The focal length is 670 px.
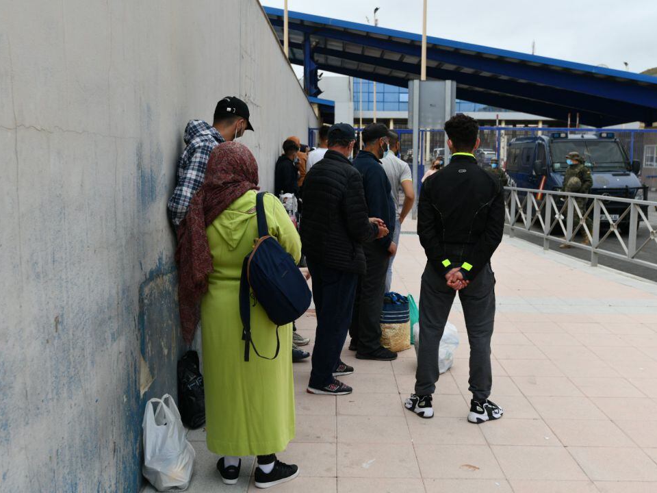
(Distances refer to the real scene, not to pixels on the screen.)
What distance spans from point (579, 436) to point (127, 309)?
2.73 meters

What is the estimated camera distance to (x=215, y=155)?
11.1 ft

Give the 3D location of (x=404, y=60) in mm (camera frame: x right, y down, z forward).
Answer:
(3647, -8877, 32142)

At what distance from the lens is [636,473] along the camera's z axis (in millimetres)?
3533

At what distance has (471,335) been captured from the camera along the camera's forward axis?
13.8 ft

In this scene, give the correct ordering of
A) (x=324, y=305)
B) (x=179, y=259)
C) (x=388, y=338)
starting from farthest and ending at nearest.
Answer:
(x=388, y=338)
(x=324, y=305)
(x=179, y=259)

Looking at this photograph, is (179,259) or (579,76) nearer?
(179,259)

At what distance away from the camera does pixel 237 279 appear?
3.35 metres

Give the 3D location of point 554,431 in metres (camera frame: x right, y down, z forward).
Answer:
(1.38, 1.13, 4.08)

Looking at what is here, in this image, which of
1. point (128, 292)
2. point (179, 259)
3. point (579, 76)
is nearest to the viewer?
point (128, 292)

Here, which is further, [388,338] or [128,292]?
[388,338]

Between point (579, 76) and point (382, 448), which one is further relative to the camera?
point (579, 76)

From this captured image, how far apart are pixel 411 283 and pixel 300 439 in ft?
16.0

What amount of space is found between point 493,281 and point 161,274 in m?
2.00

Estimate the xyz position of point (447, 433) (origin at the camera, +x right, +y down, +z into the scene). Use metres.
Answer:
(0.72, 1.13, 4.08)

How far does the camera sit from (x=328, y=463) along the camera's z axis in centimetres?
366

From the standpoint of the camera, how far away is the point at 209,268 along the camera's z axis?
333 cm

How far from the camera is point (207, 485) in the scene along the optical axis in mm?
3408

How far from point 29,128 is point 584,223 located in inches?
407

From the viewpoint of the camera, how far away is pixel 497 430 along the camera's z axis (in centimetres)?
412

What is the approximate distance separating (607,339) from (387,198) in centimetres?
258

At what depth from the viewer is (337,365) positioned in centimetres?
496

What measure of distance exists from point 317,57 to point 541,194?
2432cm
